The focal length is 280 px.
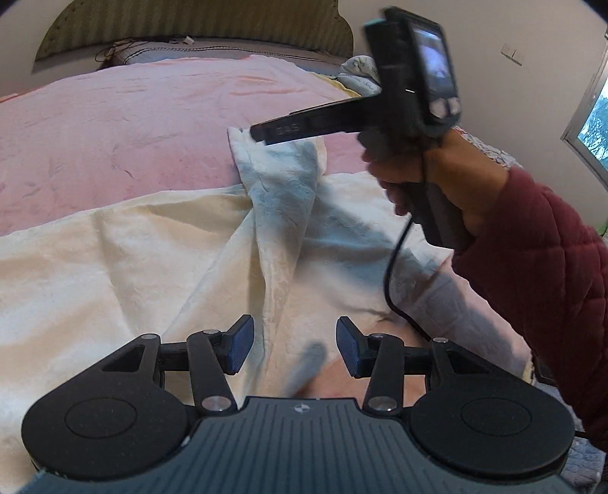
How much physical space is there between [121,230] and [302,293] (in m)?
0.144

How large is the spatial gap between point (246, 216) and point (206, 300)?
0.290 feet

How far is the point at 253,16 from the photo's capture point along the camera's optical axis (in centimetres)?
111.6

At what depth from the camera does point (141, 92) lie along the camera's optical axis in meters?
0.357

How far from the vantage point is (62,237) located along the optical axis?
14.6cm

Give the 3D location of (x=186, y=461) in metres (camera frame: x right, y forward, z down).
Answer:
(-0.022, 0.041, 0.039)

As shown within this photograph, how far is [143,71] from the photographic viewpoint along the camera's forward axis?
42.9 cm

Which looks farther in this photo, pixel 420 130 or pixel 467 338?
pixel 467 338

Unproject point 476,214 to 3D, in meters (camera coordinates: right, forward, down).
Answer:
(0.123, 0.174, -0.029)

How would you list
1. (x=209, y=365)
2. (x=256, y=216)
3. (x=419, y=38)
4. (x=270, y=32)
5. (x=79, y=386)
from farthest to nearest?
(x=270, y=32) > (x=256, y=216) > (x=419, y=38) > (x=209, y=365) > (x=79, y=386)

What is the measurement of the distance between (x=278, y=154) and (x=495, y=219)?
0.233 m

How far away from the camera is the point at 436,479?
0.036 metres

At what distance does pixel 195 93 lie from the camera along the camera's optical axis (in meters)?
0.394

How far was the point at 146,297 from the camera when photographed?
0.159 m

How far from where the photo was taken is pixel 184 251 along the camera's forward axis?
192 millimetres

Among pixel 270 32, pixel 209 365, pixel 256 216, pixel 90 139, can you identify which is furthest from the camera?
pixel 270 32

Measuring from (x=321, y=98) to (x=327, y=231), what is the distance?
1.418 ft

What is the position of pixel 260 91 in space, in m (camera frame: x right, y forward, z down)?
(-0.082, 0.472, -0.313)

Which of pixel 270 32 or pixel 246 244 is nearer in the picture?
pixel 246 244

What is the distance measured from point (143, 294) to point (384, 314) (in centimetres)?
17.8

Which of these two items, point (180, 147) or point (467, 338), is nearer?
point (467, 338)

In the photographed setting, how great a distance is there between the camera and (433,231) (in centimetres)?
20.0

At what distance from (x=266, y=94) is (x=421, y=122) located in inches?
16.19
